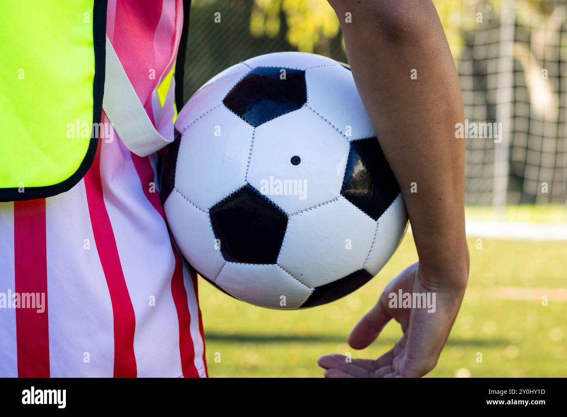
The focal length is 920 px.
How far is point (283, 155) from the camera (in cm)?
76.1
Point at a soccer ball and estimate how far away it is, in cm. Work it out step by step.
Position in the image: (281, 183)
Endpoints: (240, 63), (321, 303)
Span in the image = √((321 − 240)² + (303 − 63)²) = 253 px
True span ≈ 21.6 cm
Distance = focal length × true span / span in the image = 920 × 21.6 / 253 = 78.5 cm
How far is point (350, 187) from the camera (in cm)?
77.6
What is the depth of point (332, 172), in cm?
77.3
